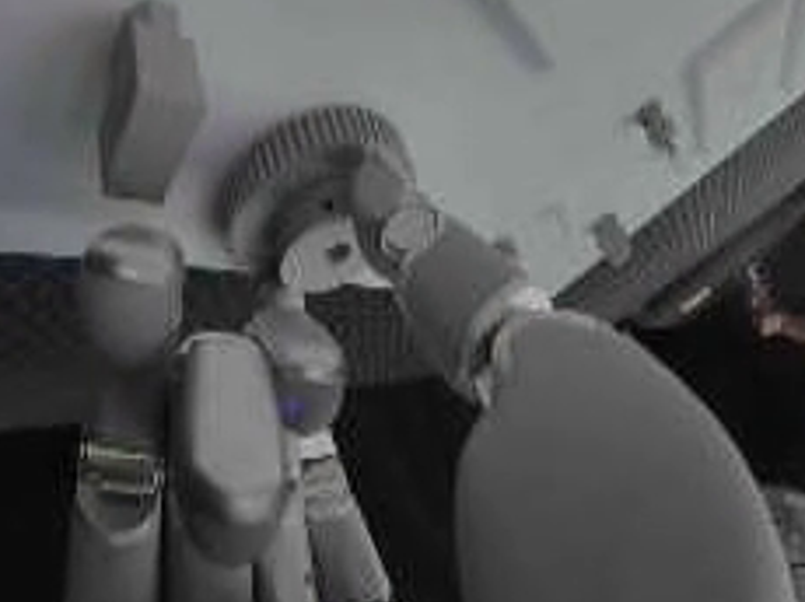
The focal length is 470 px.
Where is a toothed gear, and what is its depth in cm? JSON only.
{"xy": [295, 176], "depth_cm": 11.8}
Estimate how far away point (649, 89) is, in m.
0.175
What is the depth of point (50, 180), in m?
0.093
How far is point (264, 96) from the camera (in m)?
0.108
